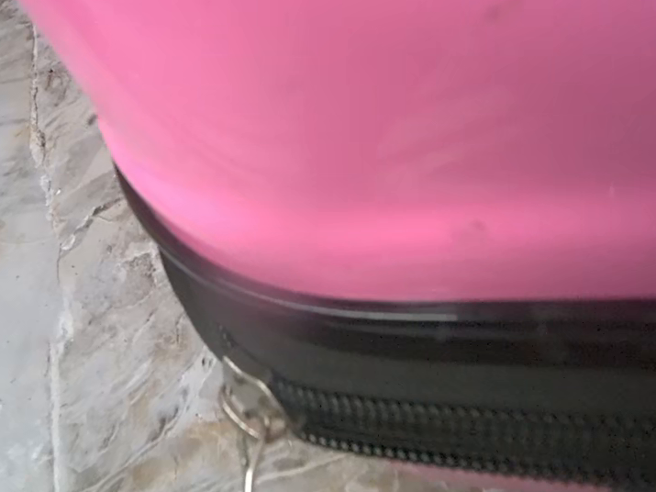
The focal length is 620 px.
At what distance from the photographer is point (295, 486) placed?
0.688 feet

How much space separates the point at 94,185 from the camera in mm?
309

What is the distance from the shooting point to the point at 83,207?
11.93 inches

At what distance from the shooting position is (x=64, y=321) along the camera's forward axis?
0.887ft

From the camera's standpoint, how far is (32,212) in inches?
12.31

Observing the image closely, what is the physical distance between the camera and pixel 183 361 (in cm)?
24.4

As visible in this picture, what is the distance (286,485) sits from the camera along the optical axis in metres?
0.211

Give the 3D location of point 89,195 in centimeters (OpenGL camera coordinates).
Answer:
(-12.5, 2.5, -30.6)

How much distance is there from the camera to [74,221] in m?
0.300

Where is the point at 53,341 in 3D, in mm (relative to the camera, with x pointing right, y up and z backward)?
(-125, -40, -267)

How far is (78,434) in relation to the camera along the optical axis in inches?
9.48

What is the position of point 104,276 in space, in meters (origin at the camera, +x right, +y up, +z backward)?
(-0.106, -0.013, -0.277)
